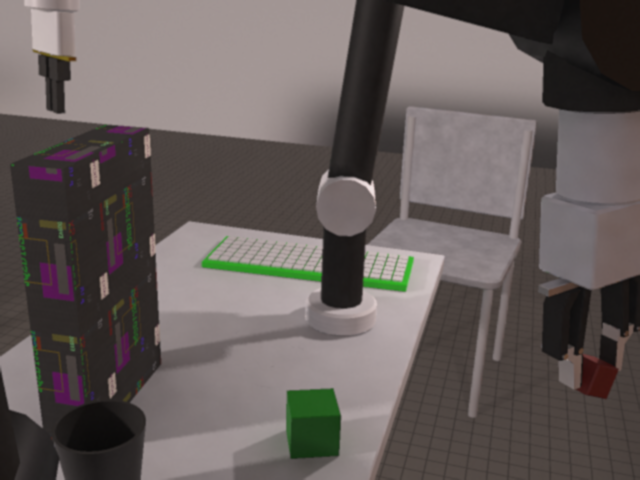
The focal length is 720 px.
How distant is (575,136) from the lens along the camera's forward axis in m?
0.479

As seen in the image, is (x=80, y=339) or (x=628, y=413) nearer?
(x=80, y=339)

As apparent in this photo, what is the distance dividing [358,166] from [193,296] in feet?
1.195

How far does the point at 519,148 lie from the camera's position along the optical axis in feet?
7.536

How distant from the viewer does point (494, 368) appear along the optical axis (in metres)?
2.501

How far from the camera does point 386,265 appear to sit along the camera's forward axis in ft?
4.137

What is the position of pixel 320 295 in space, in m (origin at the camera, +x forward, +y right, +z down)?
(1.096, 0.001, 0.084)

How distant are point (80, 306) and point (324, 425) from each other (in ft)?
0.931

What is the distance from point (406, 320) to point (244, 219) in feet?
9.177

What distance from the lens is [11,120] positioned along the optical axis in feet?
19.300

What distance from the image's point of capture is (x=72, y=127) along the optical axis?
5.721 metres

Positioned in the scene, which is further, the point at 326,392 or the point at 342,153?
the point at 342,153

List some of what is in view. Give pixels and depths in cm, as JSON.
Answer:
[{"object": "cube", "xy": [313, 423], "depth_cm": 77.5}, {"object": "keyboard", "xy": [303, 262], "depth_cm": 126.0}]

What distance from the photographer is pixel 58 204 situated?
690 millimetres

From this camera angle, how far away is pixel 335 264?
103.4 centimetres

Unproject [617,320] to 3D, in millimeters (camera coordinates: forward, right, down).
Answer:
(546, 224, 61)

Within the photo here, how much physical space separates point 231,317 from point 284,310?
0.275 ft

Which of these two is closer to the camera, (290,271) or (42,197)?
(42,197)
